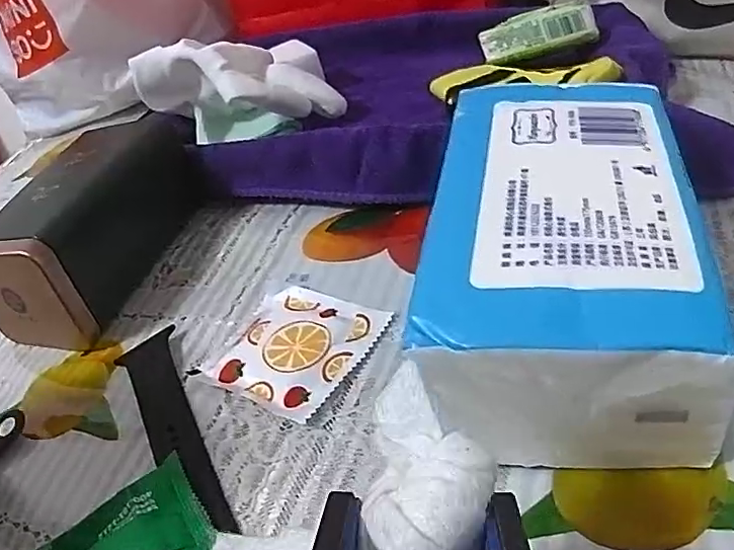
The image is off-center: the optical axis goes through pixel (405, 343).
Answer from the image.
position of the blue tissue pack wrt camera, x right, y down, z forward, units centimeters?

[3.6, -0.5, 15.1]

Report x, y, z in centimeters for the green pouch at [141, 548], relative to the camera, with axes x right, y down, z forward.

[-9.0, 6.3, 17.9]

